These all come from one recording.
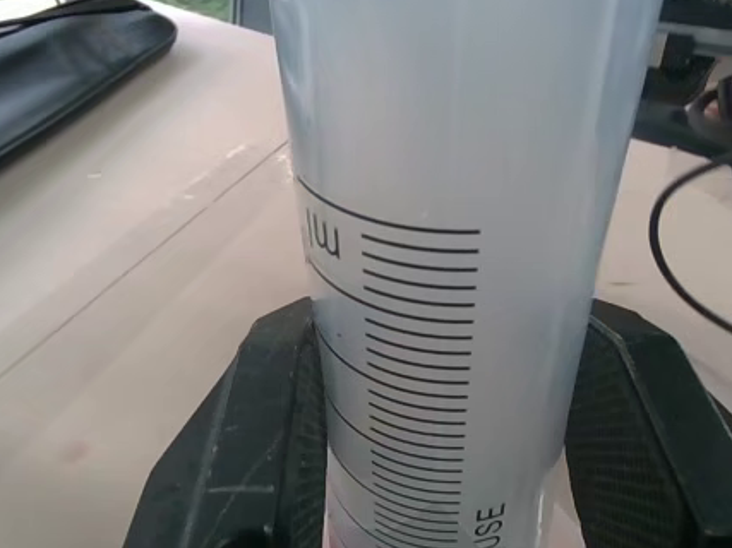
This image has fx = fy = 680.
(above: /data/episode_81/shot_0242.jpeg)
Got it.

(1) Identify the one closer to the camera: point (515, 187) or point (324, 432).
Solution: point (515, 187)
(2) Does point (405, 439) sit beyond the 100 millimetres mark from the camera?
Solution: no
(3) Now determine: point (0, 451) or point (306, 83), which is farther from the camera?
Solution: point (0, 451)
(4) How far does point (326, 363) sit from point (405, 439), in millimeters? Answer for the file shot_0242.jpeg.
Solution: 13 millimetres
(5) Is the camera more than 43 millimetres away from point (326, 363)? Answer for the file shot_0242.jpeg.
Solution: yes
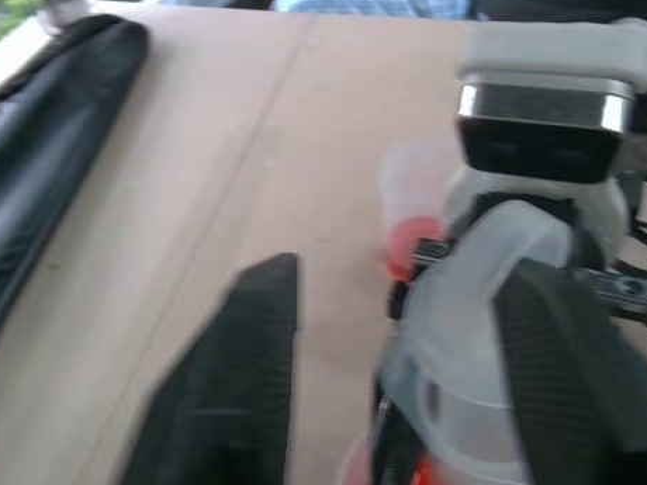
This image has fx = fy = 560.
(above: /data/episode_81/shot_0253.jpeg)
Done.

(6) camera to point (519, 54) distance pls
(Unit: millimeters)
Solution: 149 millimetres
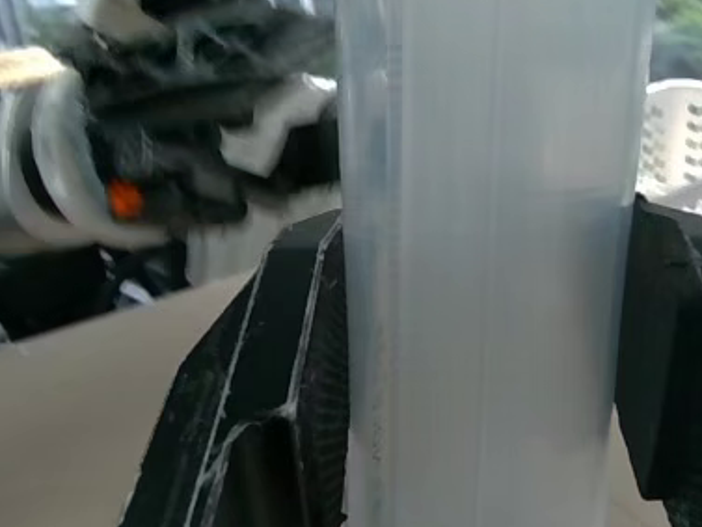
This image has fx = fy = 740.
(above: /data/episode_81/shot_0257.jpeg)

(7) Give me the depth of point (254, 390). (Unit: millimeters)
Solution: 63 millimetres
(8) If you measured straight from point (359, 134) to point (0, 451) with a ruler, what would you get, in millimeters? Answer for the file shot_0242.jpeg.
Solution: 205 millimetres
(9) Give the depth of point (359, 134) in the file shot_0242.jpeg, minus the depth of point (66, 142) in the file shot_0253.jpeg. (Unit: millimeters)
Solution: -358 millimetres
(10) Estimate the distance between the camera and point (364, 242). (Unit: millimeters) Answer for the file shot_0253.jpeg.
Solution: 383 millimetres
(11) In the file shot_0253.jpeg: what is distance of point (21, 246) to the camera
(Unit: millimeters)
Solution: 342 millimetres
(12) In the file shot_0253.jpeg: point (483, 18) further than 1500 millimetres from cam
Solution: no
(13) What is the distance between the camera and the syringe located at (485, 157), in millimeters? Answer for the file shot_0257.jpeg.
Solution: 74 millimetres
